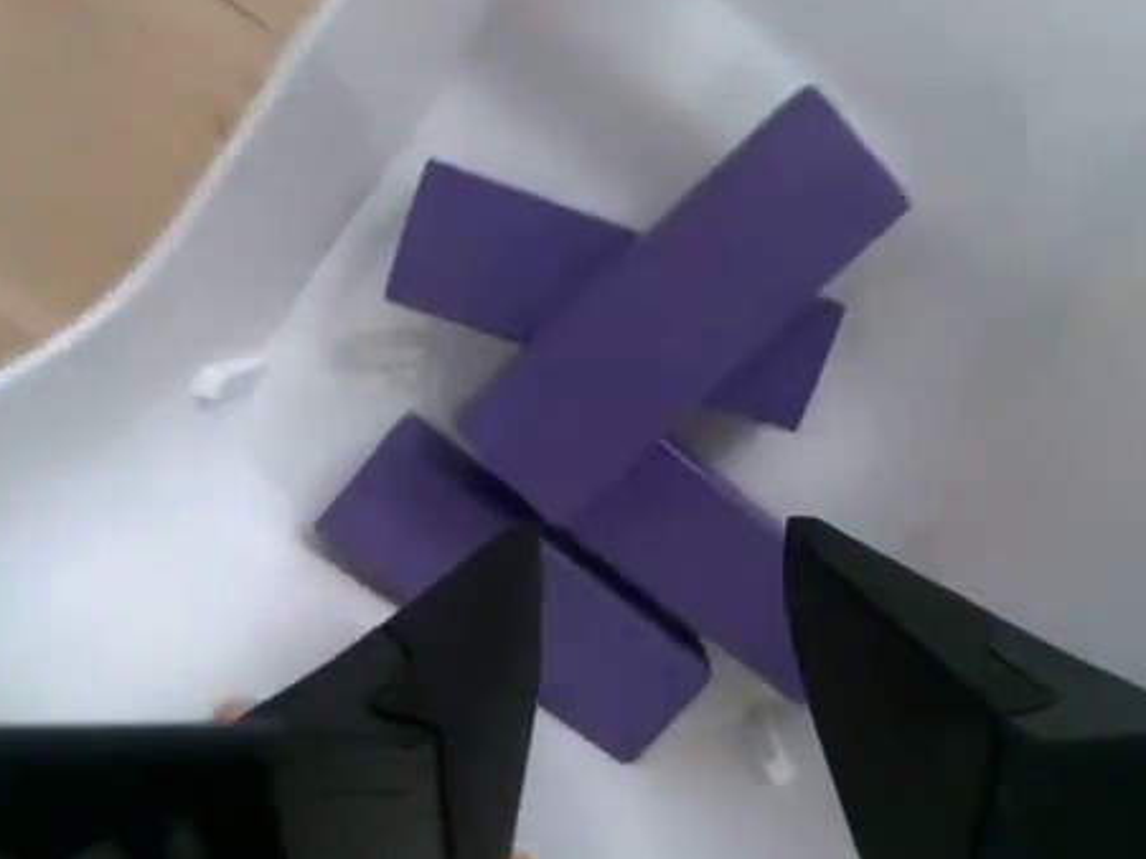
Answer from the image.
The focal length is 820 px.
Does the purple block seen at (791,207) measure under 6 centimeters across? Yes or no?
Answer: yes
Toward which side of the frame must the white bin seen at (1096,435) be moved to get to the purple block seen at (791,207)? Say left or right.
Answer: left
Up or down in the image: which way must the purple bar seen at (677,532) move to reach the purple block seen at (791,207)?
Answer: up
